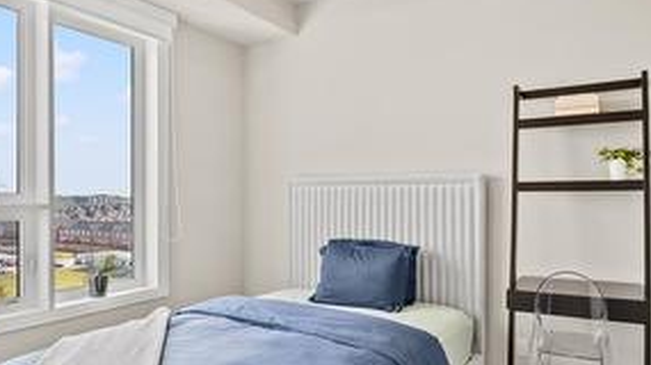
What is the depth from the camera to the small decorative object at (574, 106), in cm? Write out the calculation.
Edges: (553, 105), (600, 103)
Physical size across the line of sight ≈ 25.2 cm
Size in pixels = √((600 − 553)² + (105 − 103)²) = 47 px
Focal length ≈ 470 px
Distance = focal length × physical size / size in pixels = 470 × 25.2 / 47 = 252.0 cm
